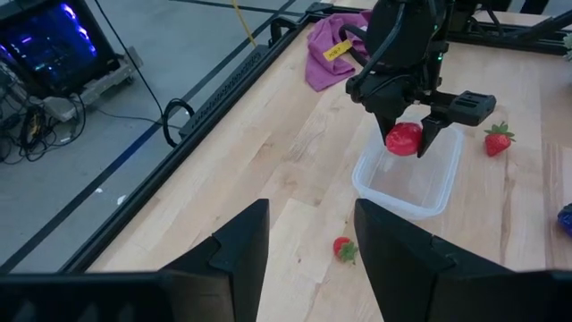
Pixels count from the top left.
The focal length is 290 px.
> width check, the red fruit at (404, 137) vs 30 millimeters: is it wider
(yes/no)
Yes.
